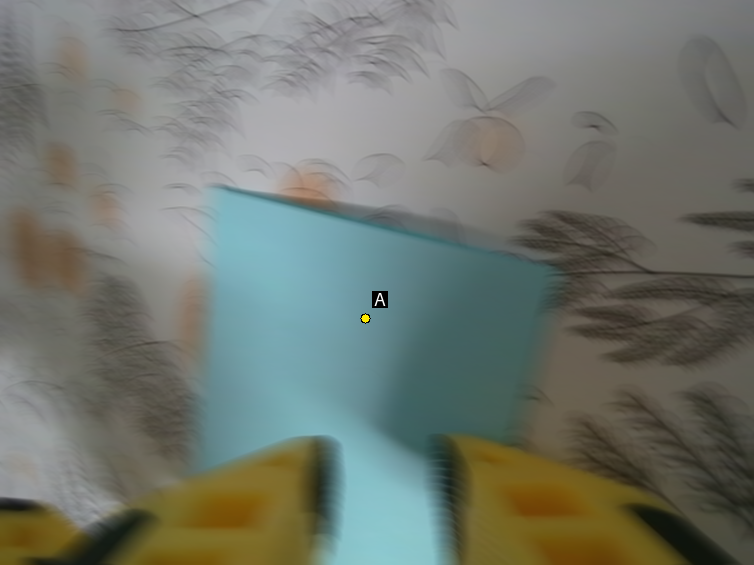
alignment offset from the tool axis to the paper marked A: 0.4cm to the left and 1.9cm up
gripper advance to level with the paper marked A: 2.4cm
